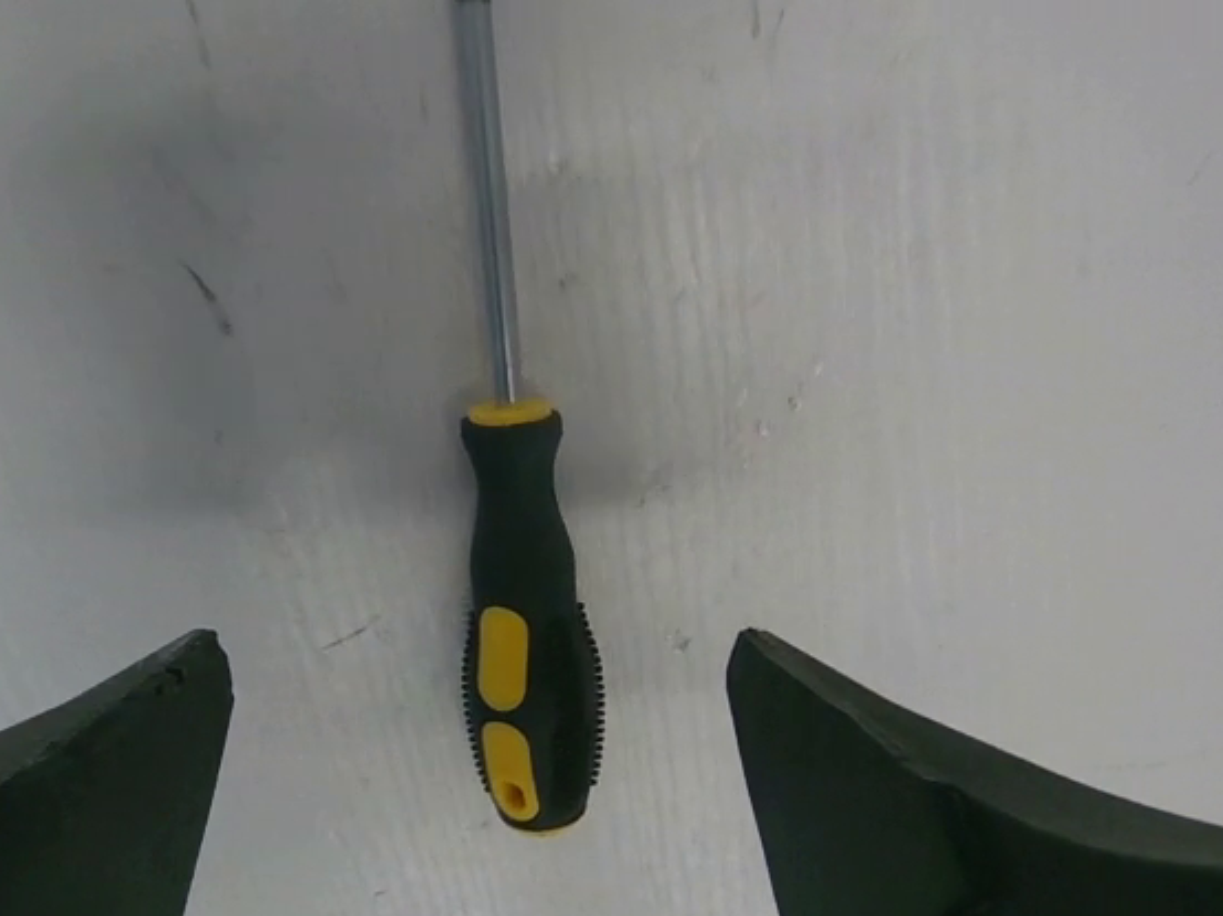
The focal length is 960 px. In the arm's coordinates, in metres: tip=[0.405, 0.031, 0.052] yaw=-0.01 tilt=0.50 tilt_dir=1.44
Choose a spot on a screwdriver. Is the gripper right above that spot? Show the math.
Screwdriver: at (530, 656)
Where the gripper would land: (474, 591)
Error right in the picture ≈ 0.010 m
Error up in the picture ≈ -0.011 m
Picture right, in the arm's axes = (cos(yaw), sin(yaw)) = (cos(-0.01), sin(-0.01)) = (1.000, -0.010)
Picture up, in the arm's axes = (-sin(yaw), cos(yaw)) = (0.010, 1.000)
Move = error right · picture right + error up · picture up = 0.010 · (1.000, -0.010) + (-0.011) · (0.010, 1.000) = (0.010, -0.011) m
Target = tip + move = (0.405, 0.031) + (0.010, -0.011) = (0.415, 0.020) m
Distance to move = √(0.010² + (-0.011)²) = 0.015 m
Lined up (within 0.02 m)? 0.015 < 0.02, so yes
